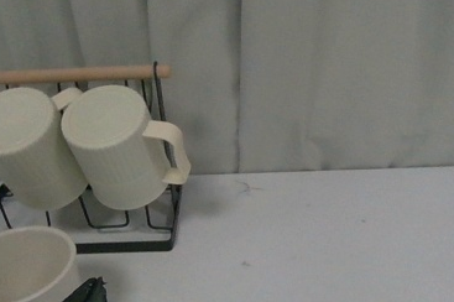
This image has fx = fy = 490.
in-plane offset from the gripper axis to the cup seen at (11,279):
208 millimetres left / 218 millimetres down
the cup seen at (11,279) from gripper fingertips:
383 millimetres
